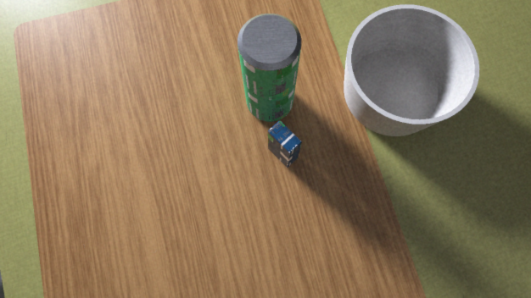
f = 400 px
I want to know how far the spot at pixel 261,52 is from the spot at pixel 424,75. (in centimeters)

23.0 centimetres

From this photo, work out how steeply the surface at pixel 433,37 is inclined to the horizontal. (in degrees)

82°

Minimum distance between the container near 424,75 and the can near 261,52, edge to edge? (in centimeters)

4.9 centimetres

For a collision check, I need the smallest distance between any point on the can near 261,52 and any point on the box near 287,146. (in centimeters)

2.0 centimetres

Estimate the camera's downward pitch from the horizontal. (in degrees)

75°

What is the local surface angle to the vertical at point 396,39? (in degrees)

8°

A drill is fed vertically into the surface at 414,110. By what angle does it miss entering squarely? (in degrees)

0°

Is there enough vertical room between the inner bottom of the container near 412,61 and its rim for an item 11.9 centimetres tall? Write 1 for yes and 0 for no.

0

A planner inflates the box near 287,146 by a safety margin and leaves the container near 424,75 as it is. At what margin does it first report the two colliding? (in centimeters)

7.1 centimetres

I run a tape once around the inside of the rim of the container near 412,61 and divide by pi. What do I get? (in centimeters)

12.0 centimetres

